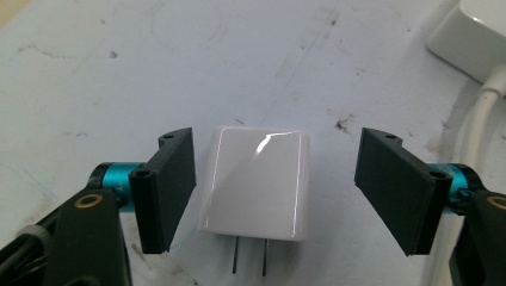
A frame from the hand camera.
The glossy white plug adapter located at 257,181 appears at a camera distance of 11.2 centimeters.
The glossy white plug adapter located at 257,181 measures 4.4 centimeters across.
